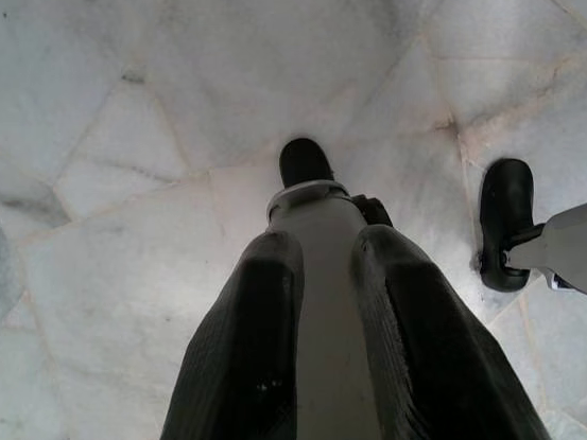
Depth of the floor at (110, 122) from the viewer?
approximately 61.1 centimeters
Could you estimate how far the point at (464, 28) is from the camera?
approximately 58.5 centimeters
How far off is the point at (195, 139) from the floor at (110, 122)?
approximately 12.3 centimeters
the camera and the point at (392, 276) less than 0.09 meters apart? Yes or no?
yes
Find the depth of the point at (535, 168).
approximately 62.2 centimeters
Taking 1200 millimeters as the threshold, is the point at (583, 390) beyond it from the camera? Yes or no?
no
